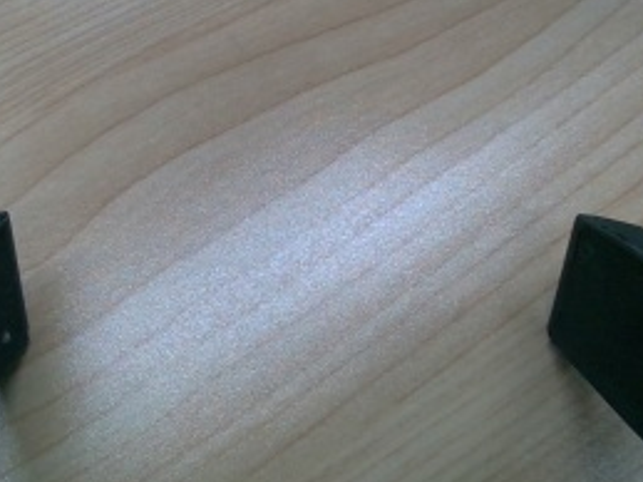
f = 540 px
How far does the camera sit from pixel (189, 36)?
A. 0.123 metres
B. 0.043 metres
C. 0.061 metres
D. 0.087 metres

A

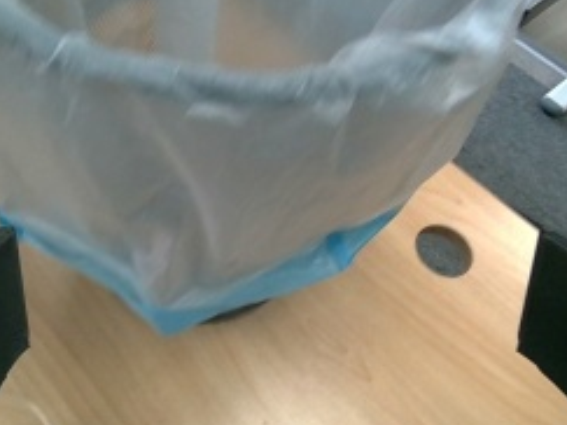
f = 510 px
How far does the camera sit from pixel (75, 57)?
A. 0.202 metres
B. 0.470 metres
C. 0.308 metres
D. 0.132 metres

D

